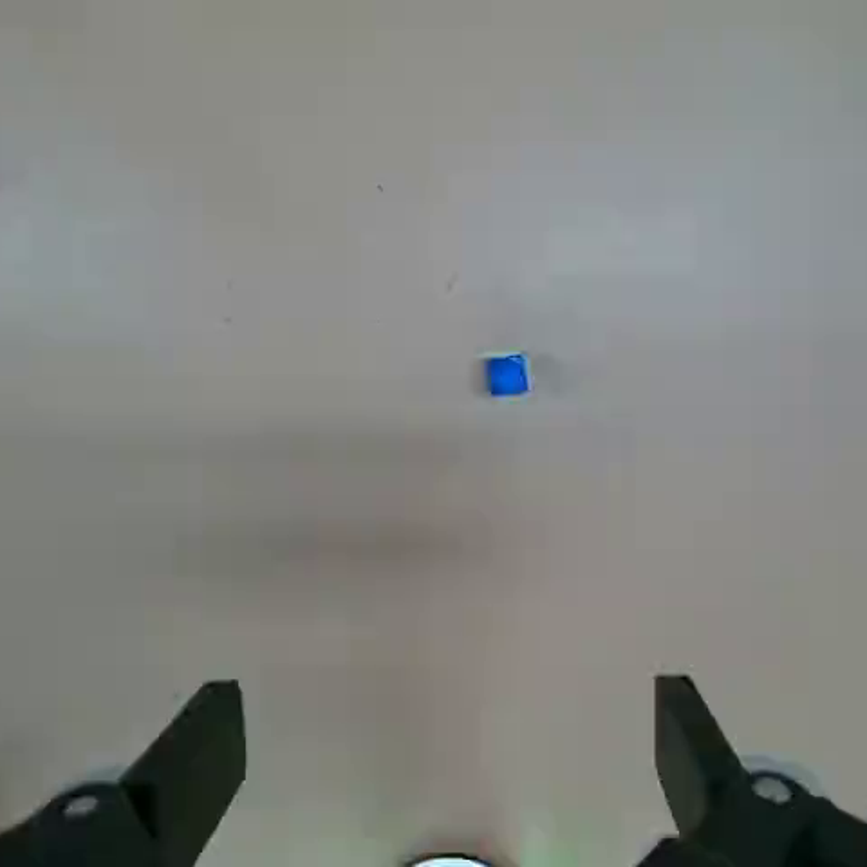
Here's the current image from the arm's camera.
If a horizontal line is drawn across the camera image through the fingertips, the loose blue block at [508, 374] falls above it.
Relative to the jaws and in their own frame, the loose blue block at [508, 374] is 19 mm right, 56 mm up and 418 mm forward.
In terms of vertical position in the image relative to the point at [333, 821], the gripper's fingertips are further up.
